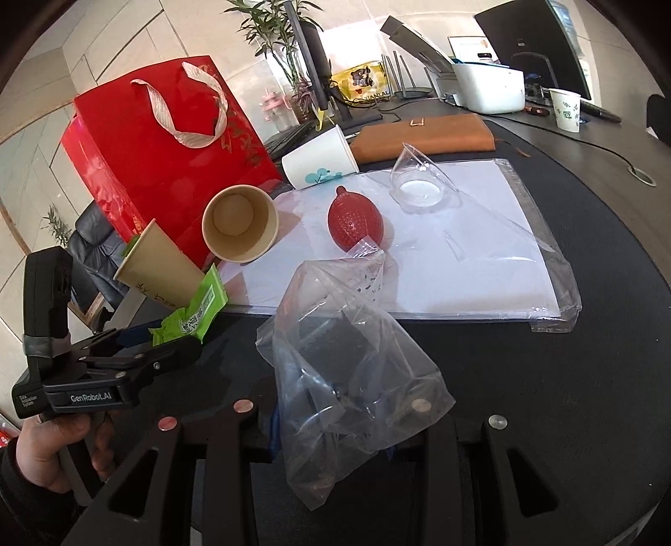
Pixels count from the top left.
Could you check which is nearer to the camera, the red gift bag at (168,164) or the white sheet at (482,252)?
The white sheet.
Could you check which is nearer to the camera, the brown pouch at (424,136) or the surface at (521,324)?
The surface at (521,324).
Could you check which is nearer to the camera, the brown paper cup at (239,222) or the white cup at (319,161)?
The brown paper cup.
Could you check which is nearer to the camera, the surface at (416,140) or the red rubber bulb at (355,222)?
The red rubber bulb at (355,222).
